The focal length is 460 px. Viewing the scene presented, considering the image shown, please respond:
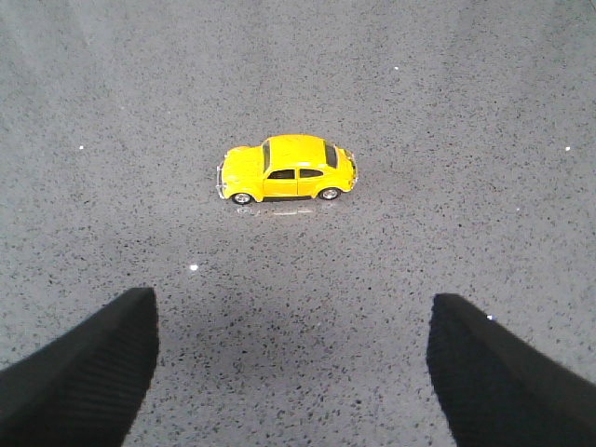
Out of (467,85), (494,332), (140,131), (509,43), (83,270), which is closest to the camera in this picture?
(494,332)

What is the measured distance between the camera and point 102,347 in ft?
0.282

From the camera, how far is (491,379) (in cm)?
8.7

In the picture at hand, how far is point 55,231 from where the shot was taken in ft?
1.152

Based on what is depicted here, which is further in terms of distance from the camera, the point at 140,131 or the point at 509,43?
the point at 509,43

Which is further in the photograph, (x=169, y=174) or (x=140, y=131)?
(x=140, y=131)

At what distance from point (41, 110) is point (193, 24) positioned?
0.183 m

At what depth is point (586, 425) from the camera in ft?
0.206

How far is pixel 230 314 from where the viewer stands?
31.2 cm

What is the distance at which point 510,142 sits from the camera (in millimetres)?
401

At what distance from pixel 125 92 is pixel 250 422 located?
32.2 centimetres

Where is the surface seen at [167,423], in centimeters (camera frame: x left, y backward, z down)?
(7.5, -27.3, 12.4)

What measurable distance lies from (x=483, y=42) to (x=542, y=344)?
12.69 inches

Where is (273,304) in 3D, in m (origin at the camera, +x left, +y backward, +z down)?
(0.015, -0.316, 0.063)

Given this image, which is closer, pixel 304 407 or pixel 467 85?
pixel 304 407

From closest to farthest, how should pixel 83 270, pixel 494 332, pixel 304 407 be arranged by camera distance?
pixel 494 332 → pixel 304 407 → pixel 83 270

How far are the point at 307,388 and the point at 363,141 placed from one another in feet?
0.709

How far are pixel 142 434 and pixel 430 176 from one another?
0.916 ft

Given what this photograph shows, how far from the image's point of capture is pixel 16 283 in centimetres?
32.6

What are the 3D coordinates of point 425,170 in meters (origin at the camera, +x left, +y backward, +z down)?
(-0.109, -0.384, -0.035)

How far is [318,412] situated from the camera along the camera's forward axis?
27.6 centimetres

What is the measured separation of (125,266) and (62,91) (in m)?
0.209

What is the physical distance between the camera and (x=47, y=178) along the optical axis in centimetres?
38.1
